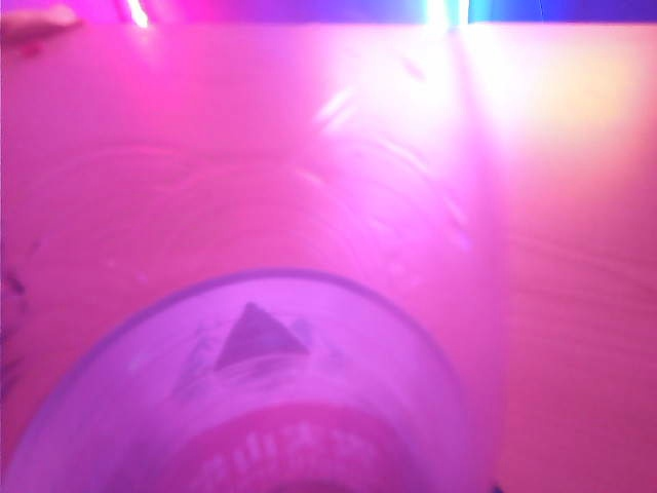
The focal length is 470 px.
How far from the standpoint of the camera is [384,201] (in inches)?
12.78

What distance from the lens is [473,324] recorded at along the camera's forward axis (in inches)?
9.24

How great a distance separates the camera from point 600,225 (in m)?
0.273

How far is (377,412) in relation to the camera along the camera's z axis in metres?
0.202

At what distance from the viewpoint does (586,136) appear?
34.4cm

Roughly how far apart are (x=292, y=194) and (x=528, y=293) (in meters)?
0.178

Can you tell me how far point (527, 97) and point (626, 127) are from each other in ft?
0.281

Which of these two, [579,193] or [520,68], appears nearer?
[579,193]

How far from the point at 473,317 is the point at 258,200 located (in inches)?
6.92

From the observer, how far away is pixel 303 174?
36.6cm

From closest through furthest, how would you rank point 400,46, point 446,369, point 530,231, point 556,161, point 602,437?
point 602,437 → point 446,369 → point 530,231 → point 556,161 → point 400,46

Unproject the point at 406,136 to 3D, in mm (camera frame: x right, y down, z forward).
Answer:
(60, -91, 391)

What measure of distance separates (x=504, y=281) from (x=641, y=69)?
0.289 meters

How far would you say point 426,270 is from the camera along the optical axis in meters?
0.264

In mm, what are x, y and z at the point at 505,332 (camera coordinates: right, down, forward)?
(83, 42, 228)

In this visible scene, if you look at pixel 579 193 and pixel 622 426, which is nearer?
pixel 622 426

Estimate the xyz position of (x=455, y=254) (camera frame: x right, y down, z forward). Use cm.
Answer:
(6.9, 0.5, 26.8)

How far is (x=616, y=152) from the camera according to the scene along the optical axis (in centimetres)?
32.3

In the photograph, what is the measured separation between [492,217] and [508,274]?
46mm

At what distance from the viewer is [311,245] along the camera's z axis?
0.975ft

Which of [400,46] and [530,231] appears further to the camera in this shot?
[400,46]

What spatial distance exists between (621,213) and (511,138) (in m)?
0.106

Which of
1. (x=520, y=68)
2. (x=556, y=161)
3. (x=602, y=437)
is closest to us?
(x=602, y=437)
